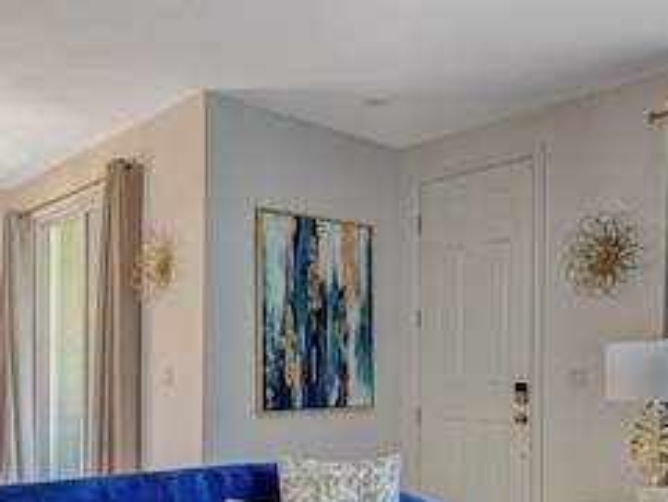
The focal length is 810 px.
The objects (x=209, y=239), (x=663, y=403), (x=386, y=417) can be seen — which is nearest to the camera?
(x=663, y=403)

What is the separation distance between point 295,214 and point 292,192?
0.44 ft

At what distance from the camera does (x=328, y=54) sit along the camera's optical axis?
408 centimetres

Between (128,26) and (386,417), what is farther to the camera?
(386,417)

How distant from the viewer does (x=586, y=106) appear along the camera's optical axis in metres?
4.59

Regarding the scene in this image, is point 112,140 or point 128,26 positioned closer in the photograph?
point 128,26

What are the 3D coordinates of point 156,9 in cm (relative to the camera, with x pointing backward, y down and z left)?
(-364, -99, 74)

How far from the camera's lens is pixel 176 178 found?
479 centimetres

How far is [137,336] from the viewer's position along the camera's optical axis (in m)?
4.90

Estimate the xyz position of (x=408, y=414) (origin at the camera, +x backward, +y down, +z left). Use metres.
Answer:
(-5.32, 1.10, -0.51)

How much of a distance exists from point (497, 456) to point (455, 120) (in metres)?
2.06

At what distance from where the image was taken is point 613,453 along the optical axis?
13.7ft

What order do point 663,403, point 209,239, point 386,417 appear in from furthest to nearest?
point 386,417 > point 209,239 > point 663,403

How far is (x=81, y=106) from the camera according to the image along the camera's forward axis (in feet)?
16.3

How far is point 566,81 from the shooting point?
440 centimetres

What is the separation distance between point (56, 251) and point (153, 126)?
1883 mm

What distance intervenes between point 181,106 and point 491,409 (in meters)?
2.54

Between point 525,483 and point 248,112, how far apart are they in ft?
8.81

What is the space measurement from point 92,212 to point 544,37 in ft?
11.3

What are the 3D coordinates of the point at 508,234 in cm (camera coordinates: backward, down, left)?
(-491, -9, -106)

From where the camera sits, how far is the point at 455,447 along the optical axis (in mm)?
5040

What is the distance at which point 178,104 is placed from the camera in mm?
4831

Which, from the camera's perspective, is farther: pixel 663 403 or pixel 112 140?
pixel 112 140
